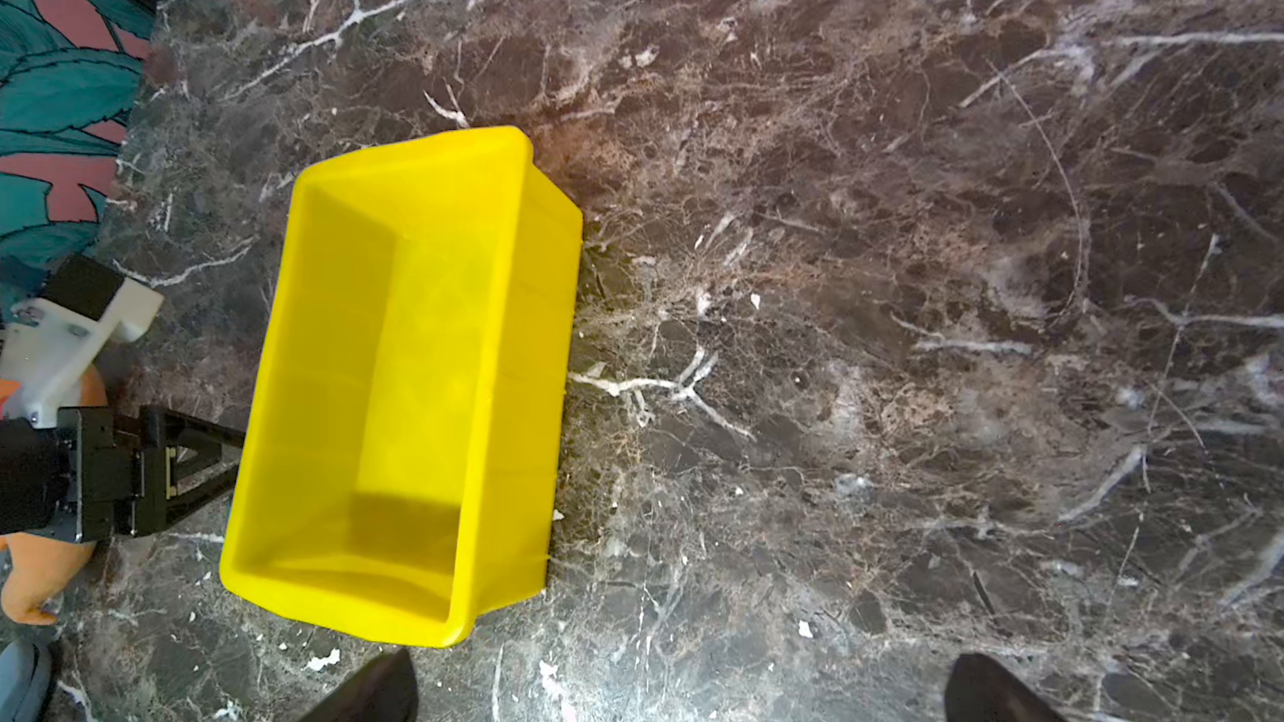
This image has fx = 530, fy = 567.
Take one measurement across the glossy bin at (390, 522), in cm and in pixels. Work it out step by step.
Actual size ≈ 24.1 cm
Edge pixels: (374, 641), (434, 136)
Size in the image = sqrt((434 - 374)^2 + (641 - 136)^2) = 509 px
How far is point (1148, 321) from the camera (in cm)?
22.2
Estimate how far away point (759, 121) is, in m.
0.303
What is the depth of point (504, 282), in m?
0.254
